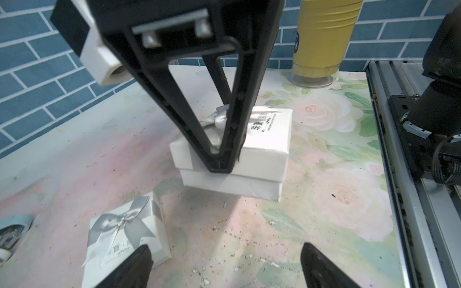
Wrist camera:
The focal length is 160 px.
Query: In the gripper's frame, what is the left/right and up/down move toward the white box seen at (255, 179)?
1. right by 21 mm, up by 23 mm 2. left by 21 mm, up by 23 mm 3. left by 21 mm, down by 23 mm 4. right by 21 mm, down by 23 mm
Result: 1
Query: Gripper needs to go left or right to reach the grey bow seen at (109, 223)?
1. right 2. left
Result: 2
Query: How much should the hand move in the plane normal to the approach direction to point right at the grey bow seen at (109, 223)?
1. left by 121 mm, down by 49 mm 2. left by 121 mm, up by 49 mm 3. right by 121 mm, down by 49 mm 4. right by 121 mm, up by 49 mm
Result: 1
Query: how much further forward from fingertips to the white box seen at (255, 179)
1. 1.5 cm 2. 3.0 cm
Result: 2
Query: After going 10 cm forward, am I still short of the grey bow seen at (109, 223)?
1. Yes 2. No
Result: 2
